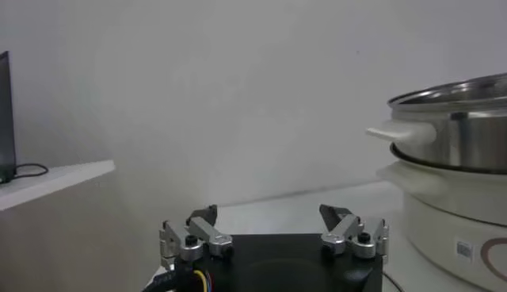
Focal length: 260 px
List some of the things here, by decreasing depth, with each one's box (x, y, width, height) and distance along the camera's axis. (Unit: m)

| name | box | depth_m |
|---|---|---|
| white shelf | [216, 182, 267, 110] | 0.596 |
| black monitor | [0, 52, 16, 130] | 0.520 |
| white shelf | [0, 160, 115, 50] | 0.345 |
| white electric steamer pot | [367, 75, 140, 217] | 0.268 |

